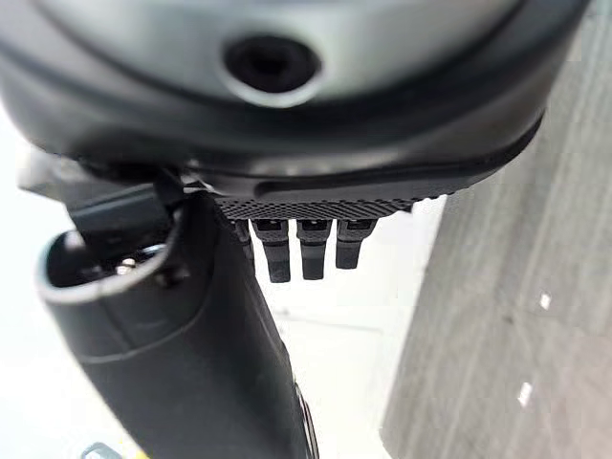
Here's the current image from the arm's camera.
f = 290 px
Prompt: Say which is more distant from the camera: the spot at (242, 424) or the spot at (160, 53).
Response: spot at (242, 424)

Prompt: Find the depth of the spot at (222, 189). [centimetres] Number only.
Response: 6.7

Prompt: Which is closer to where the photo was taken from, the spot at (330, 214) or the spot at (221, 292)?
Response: spot at (221, 292)

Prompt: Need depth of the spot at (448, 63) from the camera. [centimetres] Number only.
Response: 5.7

